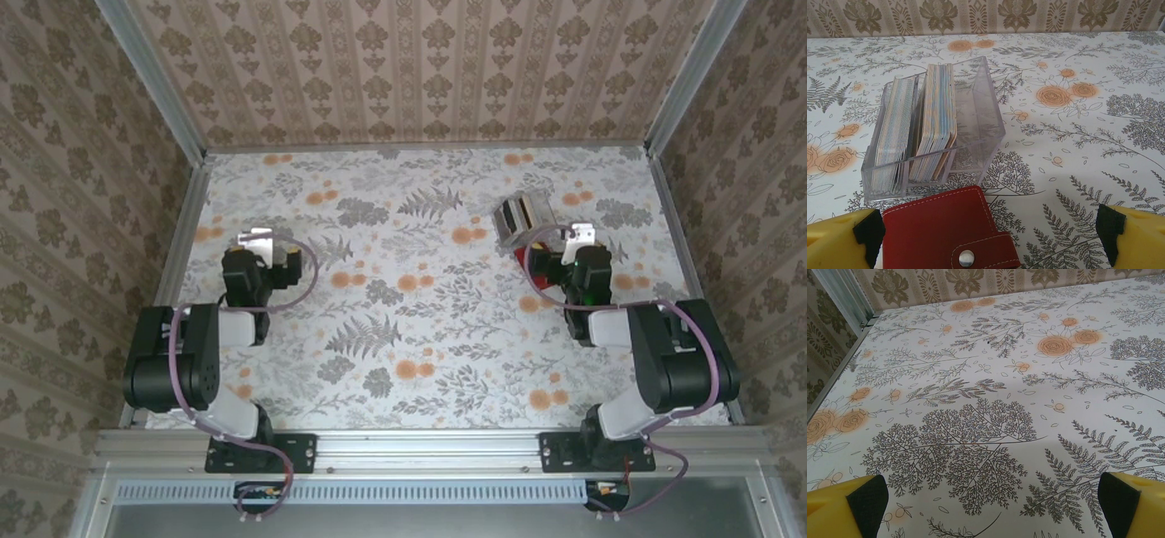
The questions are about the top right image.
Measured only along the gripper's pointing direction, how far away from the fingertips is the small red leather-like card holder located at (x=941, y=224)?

1.6 inches

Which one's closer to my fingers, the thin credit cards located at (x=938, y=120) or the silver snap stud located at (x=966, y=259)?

the silver snap stud

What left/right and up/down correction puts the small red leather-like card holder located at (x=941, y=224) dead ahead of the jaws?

left 1.3 inches, down 1.9 inches

